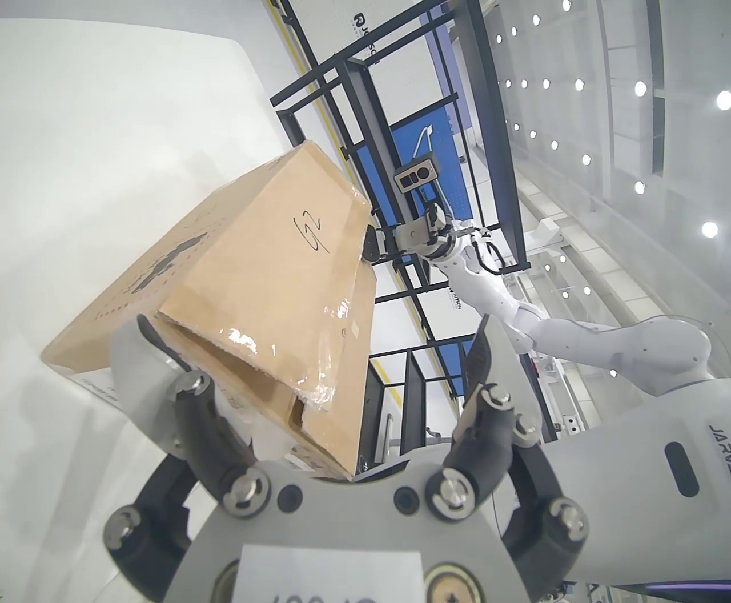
Input: Guess how far the surface at (291, 18) is from the lens. (Unit: inches) Return JSON.
Output: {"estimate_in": 85}
Input: I'd like the distance from the camera to the surface at (93, 315). (Unit: inches) Return JSON.
Output: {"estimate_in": 8}
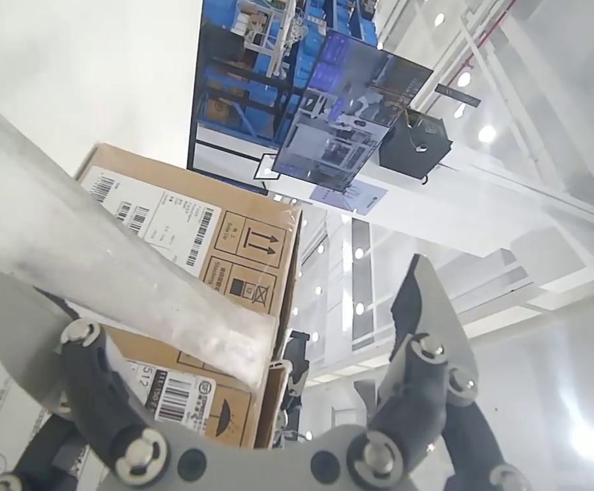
Input: Guess how far the surface at (321, 241) is from the lens. (Unit: inches) Return JSON.
Output: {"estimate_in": 237}
Input: I'd like the distance from the camera to the surface at (167, 78). (Unit: inches) Return JSON.
Output: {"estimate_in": 12}
